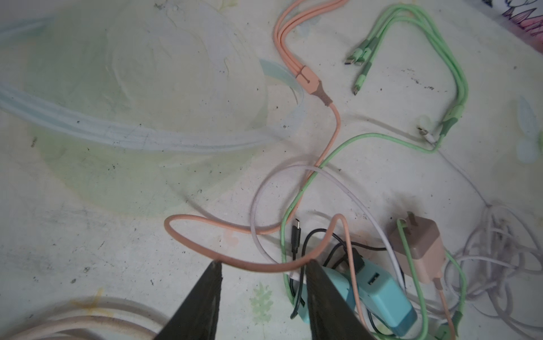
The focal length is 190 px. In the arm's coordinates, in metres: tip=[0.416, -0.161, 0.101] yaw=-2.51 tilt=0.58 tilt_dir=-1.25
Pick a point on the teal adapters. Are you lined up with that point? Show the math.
Teal adapters: pixel (385, 297)
Going straight down, the gripper lands at: (245, 230)
Error right in the image ≈ 0.113 m
Error up in the image ≈ -0.048 m
Image right, in the arm's axes = (cos(yaw), sin(yaw)) = (cos(-2.51), sin(-2.51)) = (-0.807, -0.590)
Image up, in the arm's axes = (-sin(yaw), cos(yaw)) = (0.590, -0.807)
Move = error right * image right + error up * image up = 0.113 * (-0.807, -0.590) + (-0.048) * (0.590, -0.807) = (-0.120, -0.028) m
Target = tip + move = (0.416, -0.161) + (-0.120, -0.028) = (0.296, -0.189) m
Distance to move = sqrt((-0.120)^2 + (-0.028)^2) = 0.123 m
Lined up (within 0.02 m)? 0.123 >= 0.02, so no
